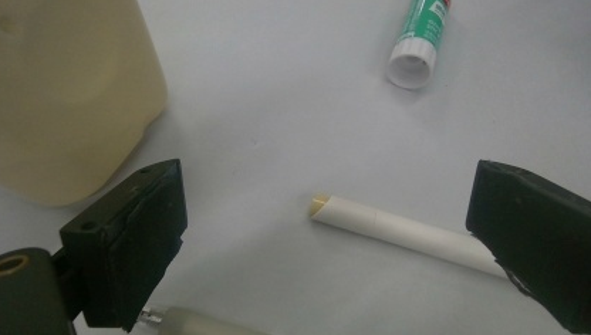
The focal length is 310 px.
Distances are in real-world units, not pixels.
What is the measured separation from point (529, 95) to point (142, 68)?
221 mm

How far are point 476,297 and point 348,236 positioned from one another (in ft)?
0.193

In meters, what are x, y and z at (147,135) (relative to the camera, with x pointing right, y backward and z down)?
(-0.076, -0.158, -0.016)

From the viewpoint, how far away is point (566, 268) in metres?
0.066

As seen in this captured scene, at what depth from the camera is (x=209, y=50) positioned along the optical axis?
192 mm

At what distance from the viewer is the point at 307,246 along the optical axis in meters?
0.136

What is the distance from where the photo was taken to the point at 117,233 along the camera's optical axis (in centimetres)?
6.2

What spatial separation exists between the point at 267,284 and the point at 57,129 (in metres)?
0.094

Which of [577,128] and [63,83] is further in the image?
[577,128]

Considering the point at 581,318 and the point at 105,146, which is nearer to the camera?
the point at 581,318

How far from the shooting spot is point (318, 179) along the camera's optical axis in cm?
15.3

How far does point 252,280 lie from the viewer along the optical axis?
0.417ft

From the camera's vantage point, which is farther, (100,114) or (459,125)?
(459,125)

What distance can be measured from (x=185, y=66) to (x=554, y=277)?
189mm

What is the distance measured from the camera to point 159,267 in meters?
0.078

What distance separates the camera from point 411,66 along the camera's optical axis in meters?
0.174

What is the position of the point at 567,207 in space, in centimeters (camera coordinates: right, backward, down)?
(5.8, -6.6, 0.9)

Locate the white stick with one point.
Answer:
[405,230]
